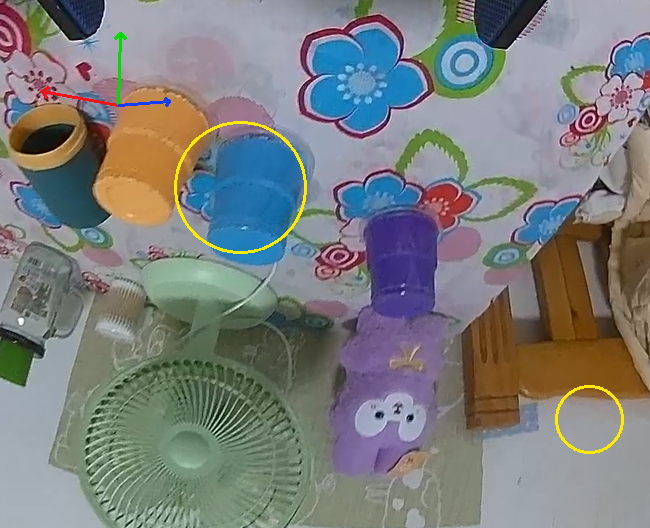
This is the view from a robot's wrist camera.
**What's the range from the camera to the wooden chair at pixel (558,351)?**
approx. 610 mm

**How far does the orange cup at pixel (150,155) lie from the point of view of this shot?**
approx. 252 mm

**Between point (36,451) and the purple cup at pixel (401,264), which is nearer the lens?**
the purple cup at pixel (401,264)

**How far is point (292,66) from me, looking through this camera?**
approx. 258 mm

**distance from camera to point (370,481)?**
approx. 557 mm

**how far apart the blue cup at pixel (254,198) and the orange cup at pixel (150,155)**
approx. 72 mm

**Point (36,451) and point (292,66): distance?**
approx. 625 mm

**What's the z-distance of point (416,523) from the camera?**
approx. 531 mm

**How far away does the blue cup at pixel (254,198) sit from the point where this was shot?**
approx. 284 mm

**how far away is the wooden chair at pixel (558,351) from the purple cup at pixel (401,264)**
approx. 412 mm

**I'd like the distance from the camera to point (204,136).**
approx. 291 mm

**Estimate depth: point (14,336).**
approx. 452 mm

